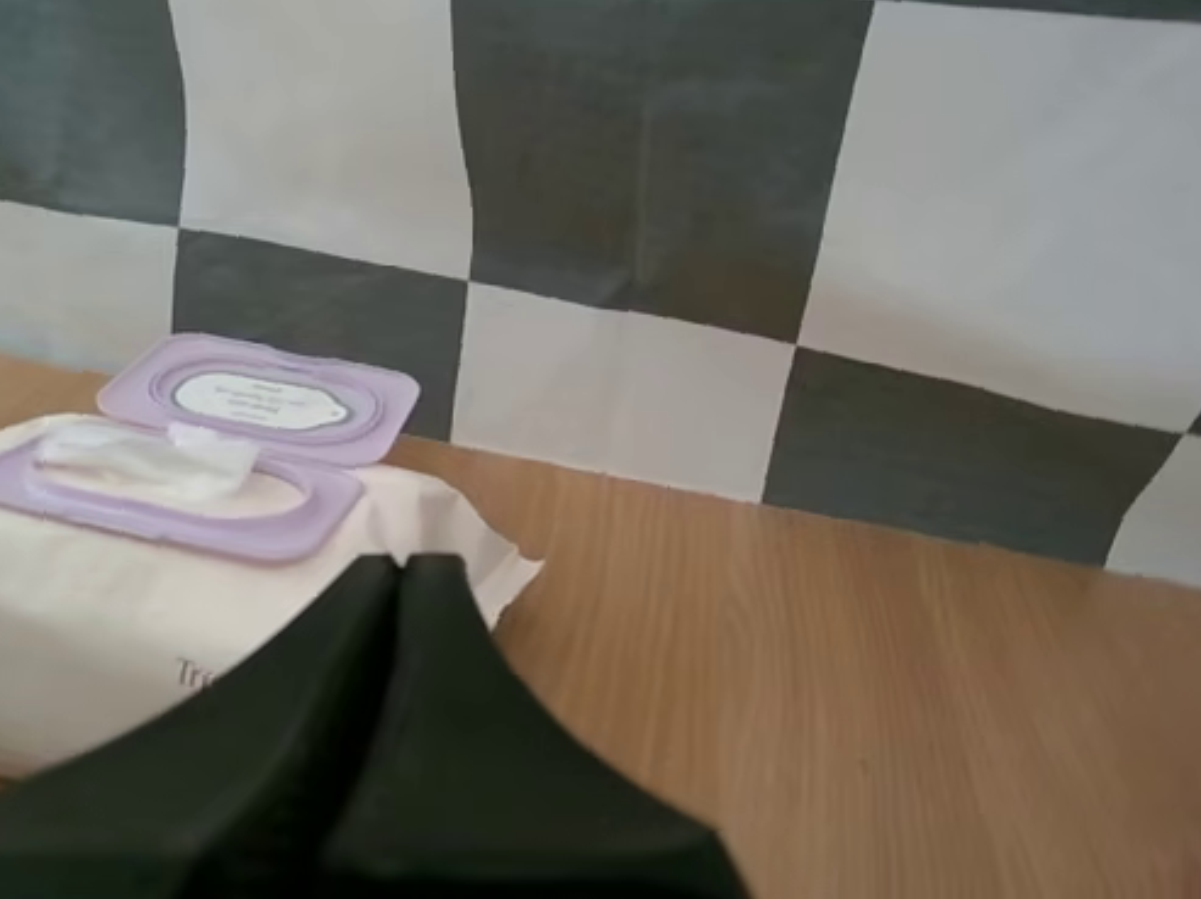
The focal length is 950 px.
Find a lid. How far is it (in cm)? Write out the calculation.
Location: (325, 410)
Opposite edges: (128, 370), (403, 425)
Size in pixels = √((403 − 128)² + (425 − 370)²) = 280 px
Physical size ≈ 11.0 cm
Depth = focal length × physical size ÷ size in pixels = 950 × 11.0 ÷ 280 = 37.3 cm
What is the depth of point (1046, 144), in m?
0.35
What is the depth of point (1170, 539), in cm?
41.6
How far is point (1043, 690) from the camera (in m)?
0.35
